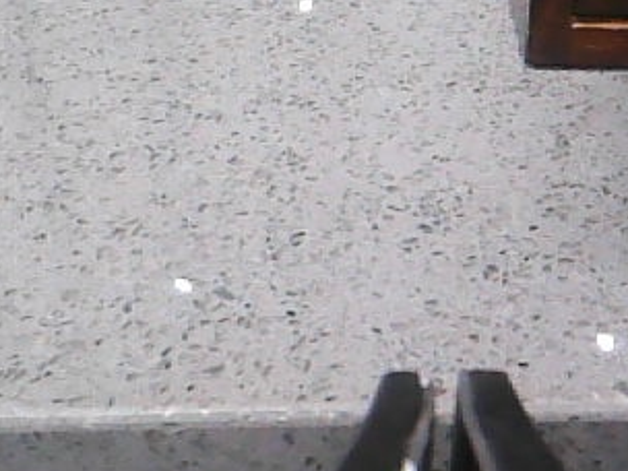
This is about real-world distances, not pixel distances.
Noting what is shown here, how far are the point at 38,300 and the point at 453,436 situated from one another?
0.134m

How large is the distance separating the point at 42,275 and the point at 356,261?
0.211ft

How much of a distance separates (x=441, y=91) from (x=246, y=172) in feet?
0.196

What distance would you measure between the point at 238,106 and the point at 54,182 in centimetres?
5.0

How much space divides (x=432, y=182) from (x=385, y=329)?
0.162 ft

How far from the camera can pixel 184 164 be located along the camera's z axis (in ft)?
0.818

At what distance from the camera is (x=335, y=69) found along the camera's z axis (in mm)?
282

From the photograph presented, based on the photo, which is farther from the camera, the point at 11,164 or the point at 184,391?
the point at 11,164

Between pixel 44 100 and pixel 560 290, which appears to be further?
pixel 44 100

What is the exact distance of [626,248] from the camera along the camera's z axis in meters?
0.216

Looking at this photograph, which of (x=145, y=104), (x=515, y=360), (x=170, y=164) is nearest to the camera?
(x=515, y=360)

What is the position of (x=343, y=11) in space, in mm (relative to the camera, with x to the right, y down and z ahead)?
(9, -69, 310)

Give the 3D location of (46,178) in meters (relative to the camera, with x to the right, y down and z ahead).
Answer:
(-0.061, -0.014, 0.248)

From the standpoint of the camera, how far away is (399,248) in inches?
8.69

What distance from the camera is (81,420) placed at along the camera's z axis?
19.1 centimetres

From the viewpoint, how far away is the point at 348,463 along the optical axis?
0.090 meters

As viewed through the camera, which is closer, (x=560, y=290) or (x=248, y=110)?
(x=560, y=290)

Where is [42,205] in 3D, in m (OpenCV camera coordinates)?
(-0.060, -0.007, 0.240)

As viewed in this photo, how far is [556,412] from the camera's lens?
184 mm

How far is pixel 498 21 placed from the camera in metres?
0.301

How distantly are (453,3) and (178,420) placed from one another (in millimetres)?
175

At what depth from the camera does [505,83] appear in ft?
0.892

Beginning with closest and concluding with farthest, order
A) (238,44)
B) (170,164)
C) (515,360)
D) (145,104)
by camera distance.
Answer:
(515,360)
(170,164)
(145,104)
(238,44)
